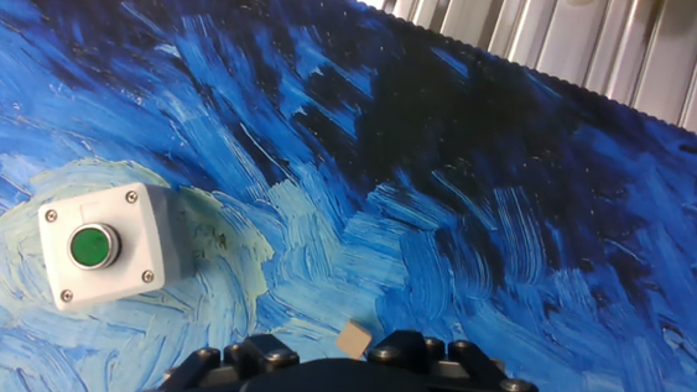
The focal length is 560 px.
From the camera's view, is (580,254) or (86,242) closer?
(86,242)

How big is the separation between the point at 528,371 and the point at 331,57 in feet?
0.89

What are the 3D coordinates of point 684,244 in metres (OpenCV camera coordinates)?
(0.245, 0.035, 0.413)

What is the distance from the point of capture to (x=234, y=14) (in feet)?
1.39

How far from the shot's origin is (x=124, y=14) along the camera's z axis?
42.4cm

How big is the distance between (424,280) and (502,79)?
0.16 meters

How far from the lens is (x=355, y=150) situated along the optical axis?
0.42 metres

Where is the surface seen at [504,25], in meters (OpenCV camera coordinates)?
(0.118, -0.130, 0.424)

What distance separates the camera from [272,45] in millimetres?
422

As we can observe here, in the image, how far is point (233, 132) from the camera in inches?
16.48

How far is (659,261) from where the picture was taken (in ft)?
1.35

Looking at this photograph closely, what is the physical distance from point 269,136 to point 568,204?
0.23 metres

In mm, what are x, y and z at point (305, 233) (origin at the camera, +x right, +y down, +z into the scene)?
(-32, 28, 414)

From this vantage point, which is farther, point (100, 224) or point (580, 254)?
point (580, 254)

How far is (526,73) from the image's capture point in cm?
42.1

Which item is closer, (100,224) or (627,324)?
(100,224)

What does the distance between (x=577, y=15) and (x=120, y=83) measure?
0.35 meters

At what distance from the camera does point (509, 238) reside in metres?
0.41

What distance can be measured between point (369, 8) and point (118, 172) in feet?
0.74

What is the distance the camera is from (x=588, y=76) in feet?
1.38

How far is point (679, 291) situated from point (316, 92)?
30.3cm
